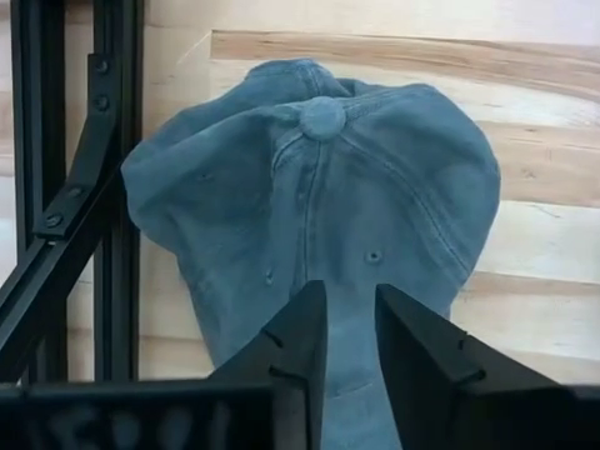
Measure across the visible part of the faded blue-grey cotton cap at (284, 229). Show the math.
Actual size: about 18.9 cm
Edge pixels: (124, 163), (454, 299)
Apparent size = sqrt((454 - 124)^2 + (299 - 163)^2) = 357 px
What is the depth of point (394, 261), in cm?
20.2
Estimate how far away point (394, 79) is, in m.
0.249
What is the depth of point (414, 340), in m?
0.074
